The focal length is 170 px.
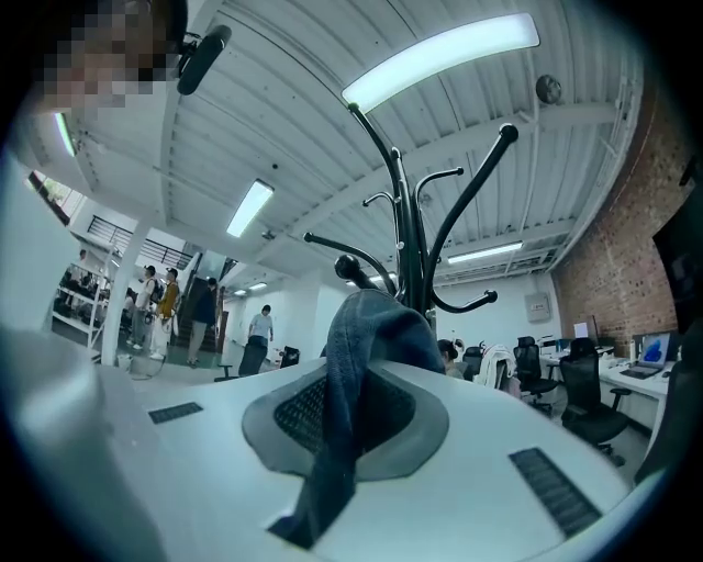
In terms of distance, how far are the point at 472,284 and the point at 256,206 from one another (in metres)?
4.541

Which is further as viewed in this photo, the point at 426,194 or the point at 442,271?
the point at 442,271

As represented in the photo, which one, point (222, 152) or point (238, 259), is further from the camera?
point (238, 259)

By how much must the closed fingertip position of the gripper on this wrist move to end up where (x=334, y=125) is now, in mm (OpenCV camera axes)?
(-134, -1376, 1028)

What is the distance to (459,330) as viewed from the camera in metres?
3.507

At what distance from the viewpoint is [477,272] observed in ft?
10.960

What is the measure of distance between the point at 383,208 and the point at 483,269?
9.756 feet

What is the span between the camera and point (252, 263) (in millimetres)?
3518

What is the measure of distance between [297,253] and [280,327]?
2.184m

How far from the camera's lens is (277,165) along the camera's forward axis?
150.9 cm

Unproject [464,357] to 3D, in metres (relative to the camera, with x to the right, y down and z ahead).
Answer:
(1.969, 1.379, 2.397)

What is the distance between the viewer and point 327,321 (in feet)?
12.141

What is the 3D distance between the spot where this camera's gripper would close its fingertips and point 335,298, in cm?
394.7

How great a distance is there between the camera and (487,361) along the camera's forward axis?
110.9 cm

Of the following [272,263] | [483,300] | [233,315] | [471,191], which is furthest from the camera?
[233,315]

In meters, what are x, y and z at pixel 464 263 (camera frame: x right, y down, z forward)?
(2.445, -0.305, 3.172)

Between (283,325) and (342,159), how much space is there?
157.51 inches

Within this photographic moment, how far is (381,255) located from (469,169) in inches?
86.44

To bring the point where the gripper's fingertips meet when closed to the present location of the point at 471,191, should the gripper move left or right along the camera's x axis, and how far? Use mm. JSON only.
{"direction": "right", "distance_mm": 146}

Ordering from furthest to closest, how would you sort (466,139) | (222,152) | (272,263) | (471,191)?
(272,263) → (222,152) → (466,139) → (471,191)

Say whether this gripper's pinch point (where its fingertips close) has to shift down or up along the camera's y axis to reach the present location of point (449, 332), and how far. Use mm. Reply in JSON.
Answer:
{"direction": "down", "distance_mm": 1289}

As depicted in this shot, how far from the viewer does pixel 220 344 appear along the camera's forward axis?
4.032 m

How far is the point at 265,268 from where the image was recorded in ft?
12.562

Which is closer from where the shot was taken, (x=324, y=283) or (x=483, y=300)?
(x=483, y=300)

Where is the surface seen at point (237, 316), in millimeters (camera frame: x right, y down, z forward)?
(-4070, 1394, 5239)

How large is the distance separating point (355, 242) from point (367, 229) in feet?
1.437

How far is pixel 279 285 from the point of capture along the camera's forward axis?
4782 mm
